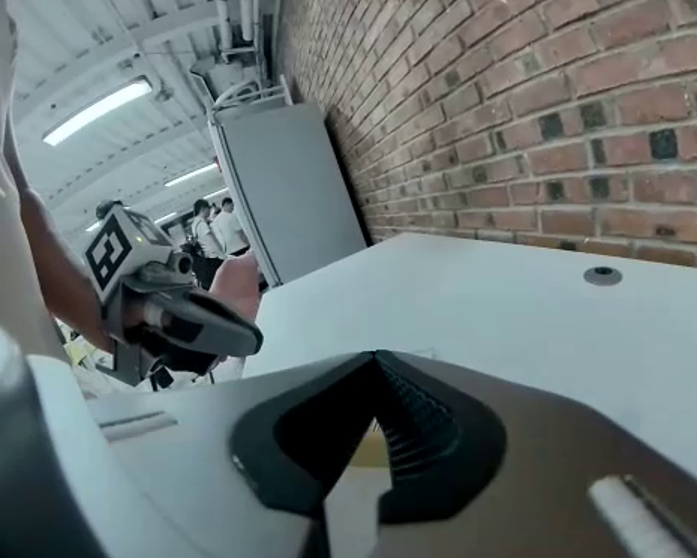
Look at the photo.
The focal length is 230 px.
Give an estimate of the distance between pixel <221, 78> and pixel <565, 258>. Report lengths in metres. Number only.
2.933
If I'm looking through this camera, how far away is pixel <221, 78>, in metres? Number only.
1.632
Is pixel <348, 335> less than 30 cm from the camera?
No
